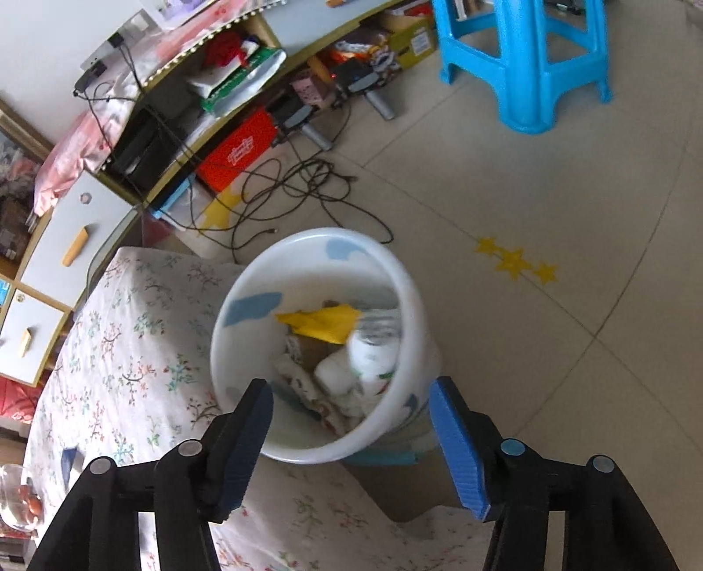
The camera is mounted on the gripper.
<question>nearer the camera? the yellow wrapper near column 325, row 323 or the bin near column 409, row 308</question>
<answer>the bin</answer>
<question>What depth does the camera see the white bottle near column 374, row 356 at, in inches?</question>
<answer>9.4in</answer>
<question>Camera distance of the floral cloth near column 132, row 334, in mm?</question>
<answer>298mm</answer>
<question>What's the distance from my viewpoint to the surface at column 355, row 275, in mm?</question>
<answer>285mm</answer>
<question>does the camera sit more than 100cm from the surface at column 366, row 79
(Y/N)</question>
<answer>N</answer>
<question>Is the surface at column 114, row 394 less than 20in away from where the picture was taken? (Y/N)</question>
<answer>Y</answer>
